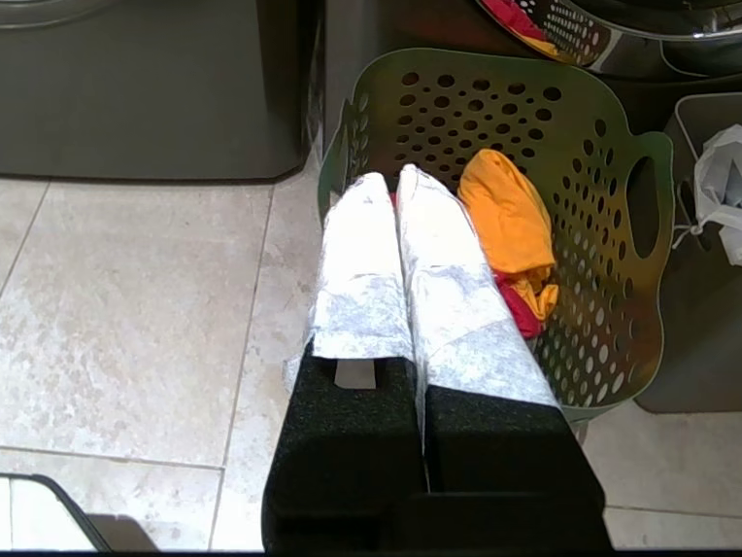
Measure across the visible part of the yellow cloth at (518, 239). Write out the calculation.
Physical span ≈ 20.3 cm
Edges: (480, 152), (550, 311)
Span in pixels = √((550 − 480)² + (311 − 152)²) = 174 px
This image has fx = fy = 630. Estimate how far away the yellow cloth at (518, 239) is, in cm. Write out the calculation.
Depth = focal length × physical span ÷ span in pixels = 630 × 20.3 ÷ 174 = 73.5 cm
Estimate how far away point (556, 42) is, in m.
0.64
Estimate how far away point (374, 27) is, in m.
0.67
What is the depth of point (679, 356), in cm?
67.7
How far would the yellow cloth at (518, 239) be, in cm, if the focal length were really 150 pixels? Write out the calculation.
Depth = focal length × physical span ÷ span in pixels = 150 × 20.3 ÷ 174 = 17.5 cm
